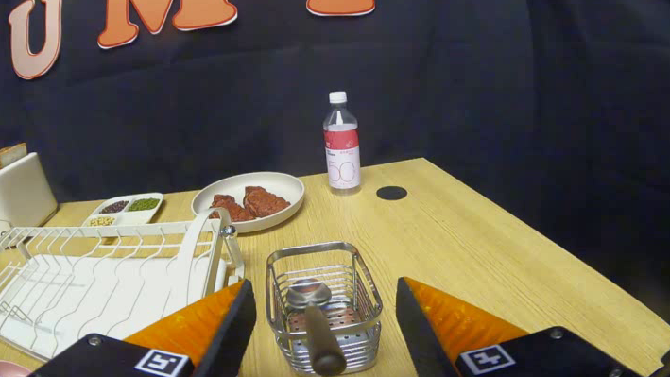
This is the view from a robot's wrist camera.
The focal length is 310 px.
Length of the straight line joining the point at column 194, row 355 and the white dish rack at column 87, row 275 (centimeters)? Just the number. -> 36.9
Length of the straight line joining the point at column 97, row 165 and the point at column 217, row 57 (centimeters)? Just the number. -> 44.3
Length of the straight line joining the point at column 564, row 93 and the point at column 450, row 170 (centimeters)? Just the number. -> 39.2
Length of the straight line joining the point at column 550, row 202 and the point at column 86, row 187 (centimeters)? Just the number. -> 125.3
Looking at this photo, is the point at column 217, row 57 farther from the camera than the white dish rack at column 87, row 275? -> Yes
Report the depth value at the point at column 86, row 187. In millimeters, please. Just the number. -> 634
